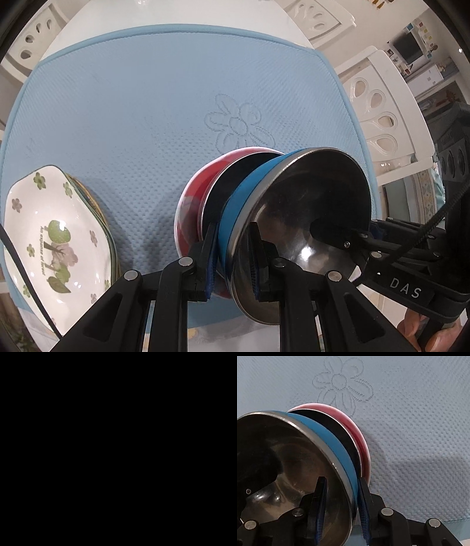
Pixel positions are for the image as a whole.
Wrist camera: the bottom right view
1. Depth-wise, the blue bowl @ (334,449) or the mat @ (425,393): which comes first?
The blue bowl is closer.
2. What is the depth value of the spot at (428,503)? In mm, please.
About 178 mm.
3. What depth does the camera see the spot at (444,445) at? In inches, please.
The depth is 7.0 in.
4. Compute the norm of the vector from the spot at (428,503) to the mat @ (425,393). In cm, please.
Somewhere around 14.2 cm.
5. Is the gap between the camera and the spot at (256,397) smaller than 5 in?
No.
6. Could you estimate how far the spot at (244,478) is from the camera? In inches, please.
I'd say 4.2 in.
